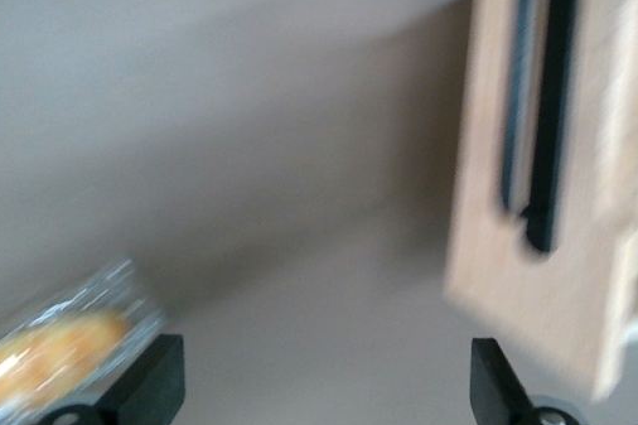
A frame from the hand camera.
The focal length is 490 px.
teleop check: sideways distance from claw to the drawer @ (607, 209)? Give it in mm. 142 millimetres to the right.
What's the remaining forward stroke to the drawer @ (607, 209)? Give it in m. About 0.094 metres.
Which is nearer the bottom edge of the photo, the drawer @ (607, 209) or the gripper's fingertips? The gripper's fingertips.
